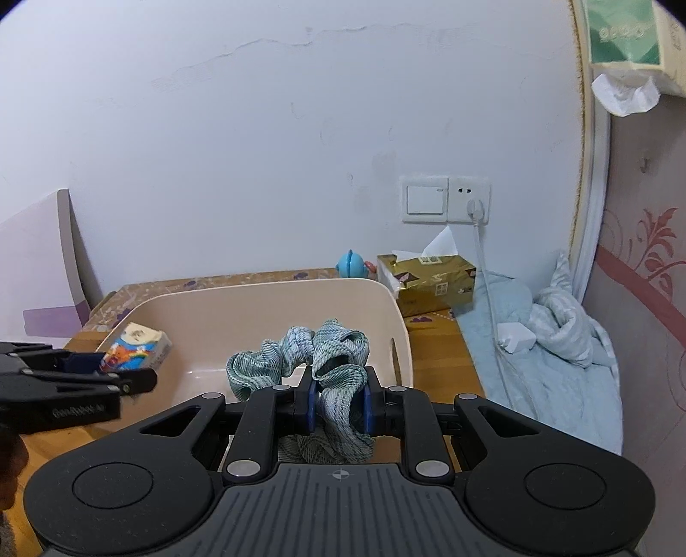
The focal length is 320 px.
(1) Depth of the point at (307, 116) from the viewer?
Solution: 19.1 inches from the camera.
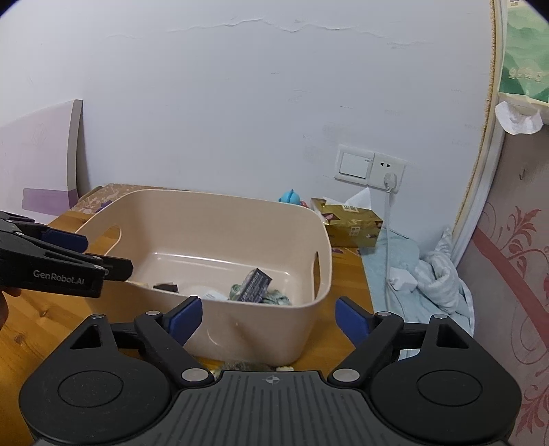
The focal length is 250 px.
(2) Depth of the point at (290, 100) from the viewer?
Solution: 20.7 inches from the camera.
